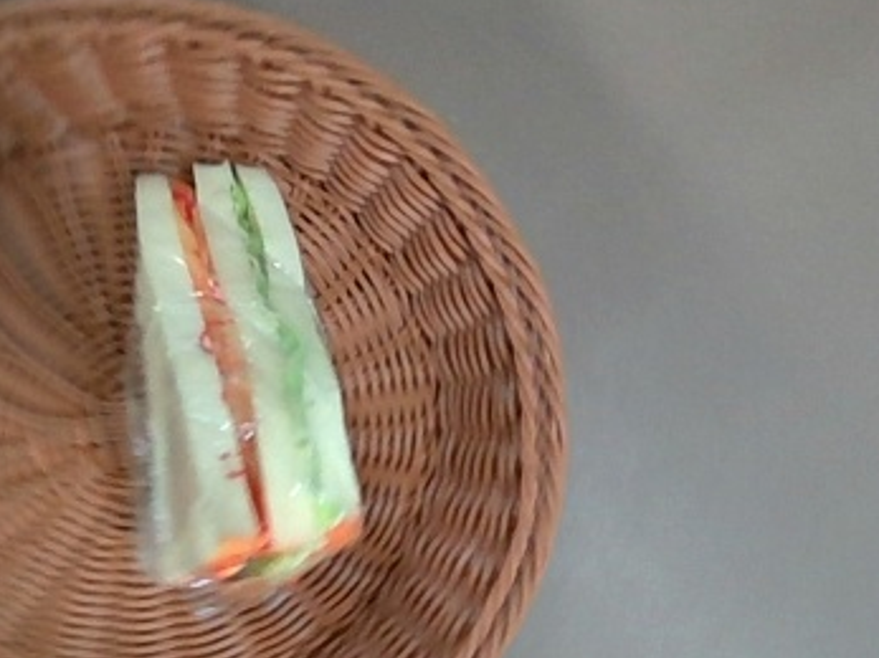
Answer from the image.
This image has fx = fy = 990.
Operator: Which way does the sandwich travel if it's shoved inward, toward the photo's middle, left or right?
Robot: right
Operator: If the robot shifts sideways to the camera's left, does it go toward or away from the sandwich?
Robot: toward
